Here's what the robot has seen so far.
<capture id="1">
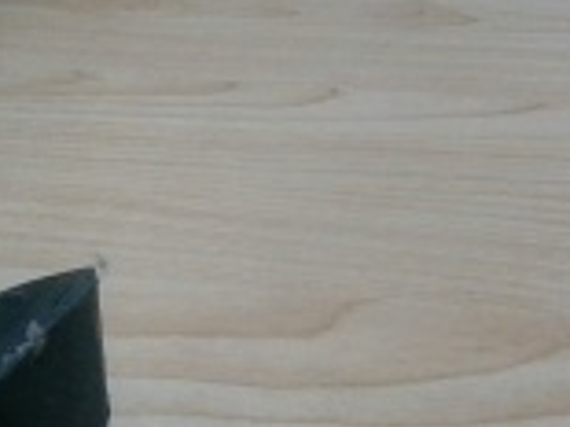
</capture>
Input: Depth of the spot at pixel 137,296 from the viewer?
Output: 188 mm
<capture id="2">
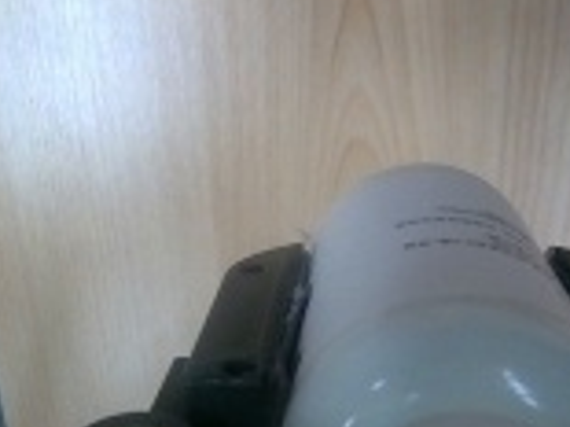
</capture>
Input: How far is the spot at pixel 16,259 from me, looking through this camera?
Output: 265 mm
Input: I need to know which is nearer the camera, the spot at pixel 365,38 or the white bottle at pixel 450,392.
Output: The white bottle at pixel 450,392
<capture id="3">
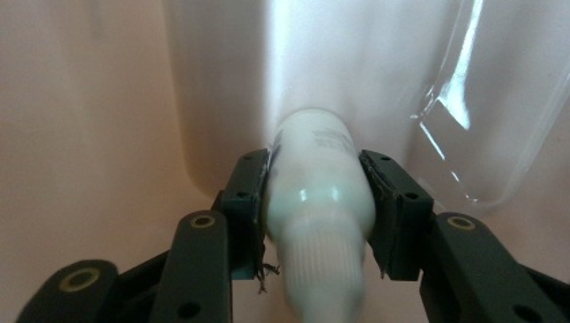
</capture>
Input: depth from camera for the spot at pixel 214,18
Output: 105 mm
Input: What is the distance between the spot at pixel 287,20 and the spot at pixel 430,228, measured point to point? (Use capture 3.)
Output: 81 mm
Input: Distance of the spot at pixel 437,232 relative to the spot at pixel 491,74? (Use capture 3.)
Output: 72 mm
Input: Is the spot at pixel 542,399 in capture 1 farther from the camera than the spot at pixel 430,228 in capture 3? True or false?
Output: True
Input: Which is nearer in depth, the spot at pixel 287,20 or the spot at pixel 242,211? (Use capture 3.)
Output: The spot at pixel 242,211
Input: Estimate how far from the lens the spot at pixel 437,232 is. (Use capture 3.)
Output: 66 mm
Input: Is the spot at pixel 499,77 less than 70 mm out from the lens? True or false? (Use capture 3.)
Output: False
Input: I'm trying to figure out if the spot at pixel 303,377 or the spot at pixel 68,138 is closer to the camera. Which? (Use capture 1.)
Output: The spot at pixel 303,377
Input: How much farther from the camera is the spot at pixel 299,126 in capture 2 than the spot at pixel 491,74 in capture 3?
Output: 145 mm
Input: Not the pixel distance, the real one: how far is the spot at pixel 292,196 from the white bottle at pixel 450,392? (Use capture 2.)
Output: 194 mm
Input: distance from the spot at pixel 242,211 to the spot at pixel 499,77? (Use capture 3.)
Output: 103 mm
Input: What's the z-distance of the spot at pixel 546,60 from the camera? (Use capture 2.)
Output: 242 mm
